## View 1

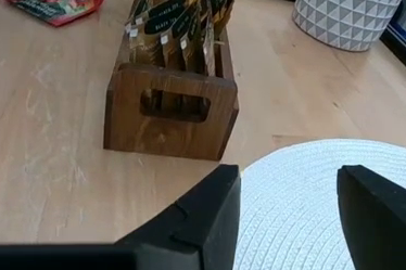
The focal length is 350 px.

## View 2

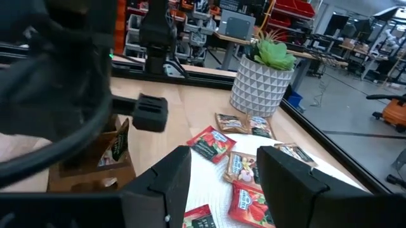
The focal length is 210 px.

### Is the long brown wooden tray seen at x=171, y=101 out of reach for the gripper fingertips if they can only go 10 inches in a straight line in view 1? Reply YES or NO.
NO

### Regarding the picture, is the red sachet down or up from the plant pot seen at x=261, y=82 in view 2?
down

